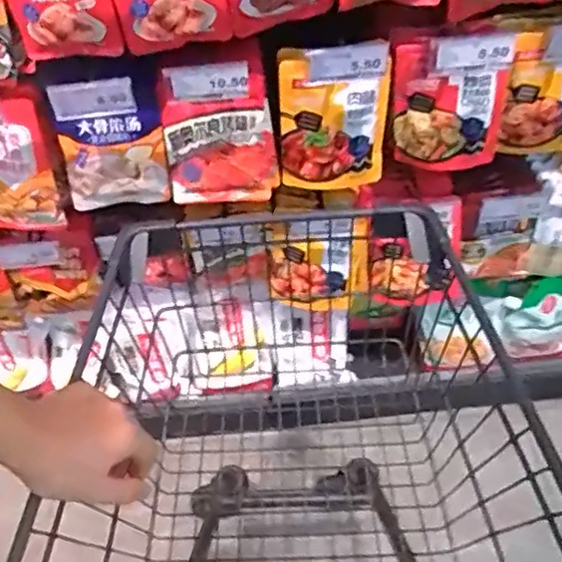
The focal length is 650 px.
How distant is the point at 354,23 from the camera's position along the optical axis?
35.73 inches

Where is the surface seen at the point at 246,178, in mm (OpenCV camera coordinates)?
(-50, -146, 903)

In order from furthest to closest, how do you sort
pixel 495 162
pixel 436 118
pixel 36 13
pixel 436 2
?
pixel 495 162 > pixel 436 118 > pixel 436 2 > pixel 36 13

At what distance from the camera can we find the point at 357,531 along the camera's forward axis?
841 mm

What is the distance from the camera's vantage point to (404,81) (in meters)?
0.917

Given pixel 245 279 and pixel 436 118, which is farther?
pixel 245 279

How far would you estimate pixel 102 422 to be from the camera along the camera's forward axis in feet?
1.684

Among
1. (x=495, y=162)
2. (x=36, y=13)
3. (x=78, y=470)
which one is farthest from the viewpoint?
(x=495, y=162)

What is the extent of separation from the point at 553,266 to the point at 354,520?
0.607 metres

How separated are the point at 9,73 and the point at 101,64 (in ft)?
0.387

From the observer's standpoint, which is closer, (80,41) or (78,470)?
(78,470)

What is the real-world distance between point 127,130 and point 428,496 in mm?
617

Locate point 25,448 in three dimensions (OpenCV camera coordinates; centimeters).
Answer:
(-18.9, 12.3, 47.5)

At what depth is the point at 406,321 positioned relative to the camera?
1.295m

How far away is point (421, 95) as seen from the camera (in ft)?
2.952

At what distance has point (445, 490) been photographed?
0.830 m

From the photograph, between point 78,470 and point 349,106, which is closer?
point 78,470

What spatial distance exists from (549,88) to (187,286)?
0.656 m

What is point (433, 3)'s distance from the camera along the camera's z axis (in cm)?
81.8

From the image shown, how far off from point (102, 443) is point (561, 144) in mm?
819

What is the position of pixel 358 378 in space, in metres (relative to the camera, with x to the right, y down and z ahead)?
(0.144, 0.181, 1.250)

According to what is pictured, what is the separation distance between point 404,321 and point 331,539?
56.2 centimetres

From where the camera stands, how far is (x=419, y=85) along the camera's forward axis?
88.9 cm
